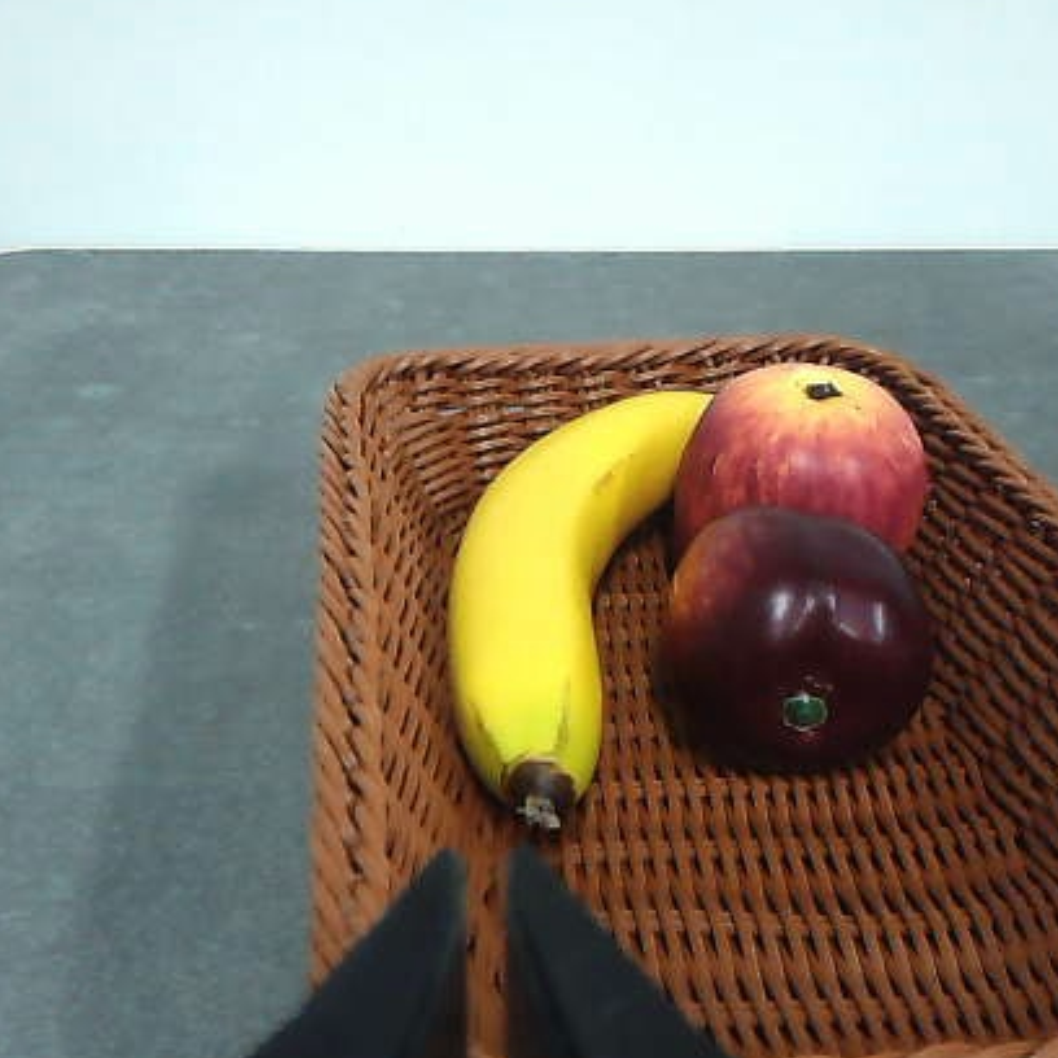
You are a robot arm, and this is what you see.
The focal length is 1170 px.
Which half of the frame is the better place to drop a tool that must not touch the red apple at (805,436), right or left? Left
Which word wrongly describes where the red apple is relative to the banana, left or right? Left
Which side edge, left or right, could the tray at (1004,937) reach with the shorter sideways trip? Right
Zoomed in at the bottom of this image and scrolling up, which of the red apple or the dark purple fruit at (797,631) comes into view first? The dark purple fruit
